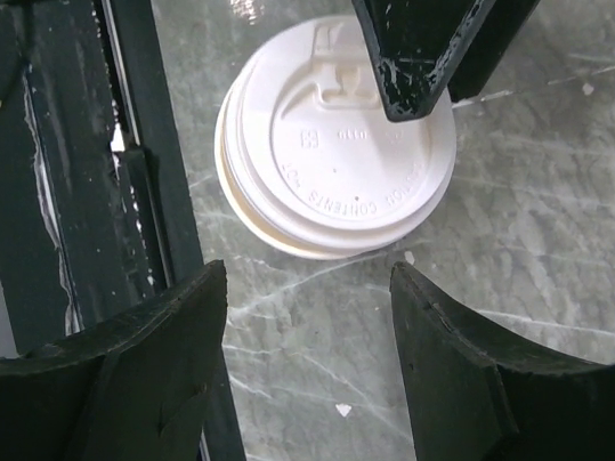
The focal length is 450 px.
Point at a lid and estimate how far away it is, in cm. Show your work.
Location: (338, 139)
Endpoints: (240, 73), (423, 220)
Apparent span = √((423 - 240)² + (220 - 73)²) = 235 px
True span ≈ 8.5 cm
Depth = focal length · true span / apparent span = 450 · 8.5 / 235 = 16.3 cm
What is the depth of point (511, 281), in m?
0.269
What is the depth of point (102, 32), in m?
0.311
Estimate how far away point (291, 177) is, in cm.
15.6
